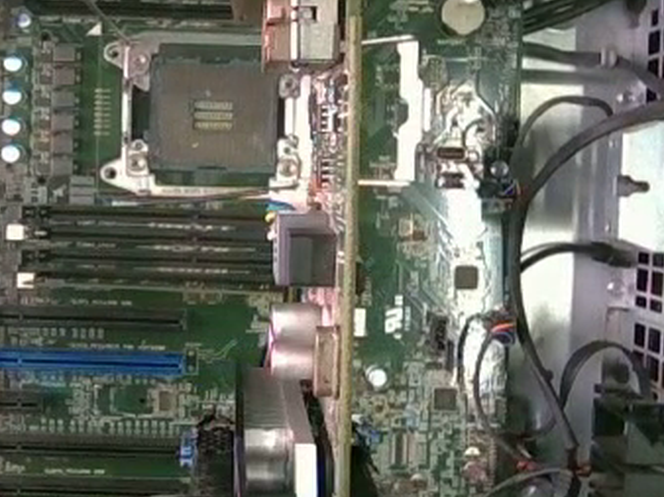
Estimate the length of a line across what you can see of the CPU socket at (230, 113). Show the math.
True size ≈ 7.8 cm
Endpoints: (122, 113), (293, 113)
Apparent size = 293 − 122 = 171 px
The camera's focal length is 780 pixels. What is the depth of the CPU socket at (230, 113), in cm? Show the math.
Depth = focal length × true size ÷ apparent size = 780 × 7.8 ÷ 171 = 35.6 cm
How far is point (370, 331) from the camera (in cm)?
36.2
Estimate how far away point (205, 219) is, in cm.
35.9
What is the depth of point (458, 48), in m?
0.36
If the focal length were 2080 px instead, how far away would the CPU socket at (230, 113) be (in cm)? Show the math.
Depth = focal length × true size ÷ apparent size = 2080 × 7.8 ÷ 171 = 94.9 cm
